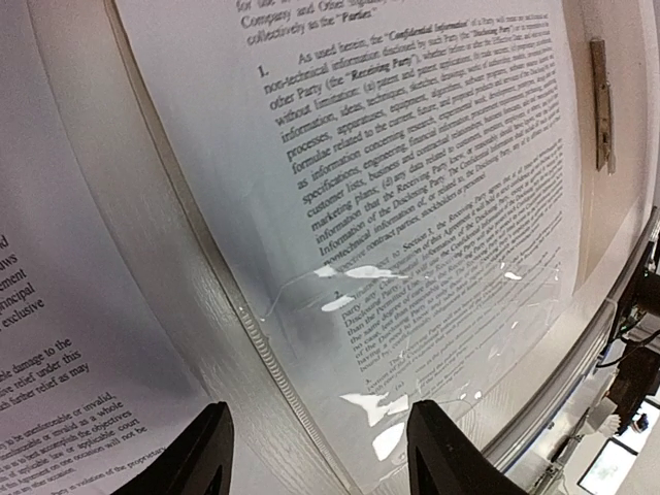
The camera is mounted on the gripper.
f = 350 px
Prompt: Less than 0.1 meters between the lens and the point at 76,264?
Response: yep

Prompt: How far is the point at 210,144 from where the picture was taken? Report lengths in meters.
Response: The point at 210,144 sits about 0.079 meters away.

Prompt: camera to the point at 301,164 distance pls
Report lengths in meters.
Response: It's about 0.092 meters away.

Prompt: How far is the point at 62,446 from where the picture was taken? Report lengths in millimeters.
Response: 78 millimeters, roughly.

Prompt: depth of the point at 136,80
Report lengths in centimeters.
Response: Roughly 6.6 centimeters.

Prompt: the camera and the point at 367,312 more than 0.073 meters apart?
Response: yep

